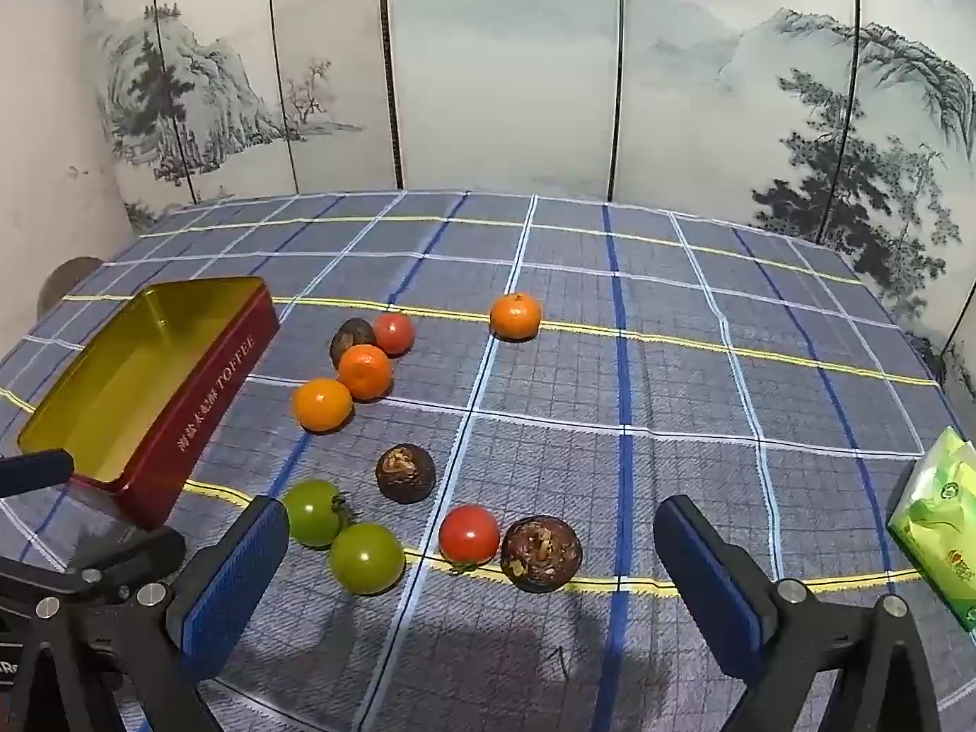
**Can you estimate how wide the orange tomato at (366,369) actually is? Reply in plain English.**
To fit around the orange tomato at (366,369), the fingers should spread 38 mm.

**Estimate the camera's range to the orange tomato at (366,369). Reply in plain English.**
The orange tomato at (366,369) is at a depth of 287 mm.

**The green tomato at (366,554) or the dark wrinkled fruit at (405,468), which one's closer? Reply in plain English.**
In the comparison between the dark wrinkled fruit at (405,468) and the green tomato at (366,554), the closer to the camera is the green tomato.

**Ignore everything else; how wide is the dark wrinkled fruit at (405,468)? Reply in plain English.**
From the image, the width of the dark wrinkled fruit at (405,468) is estimated at 34 mm.

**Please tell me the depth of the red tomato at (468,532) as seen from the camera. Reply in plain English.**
The z-distance from the camera to the red tomato at (468,532) is 199 mm.

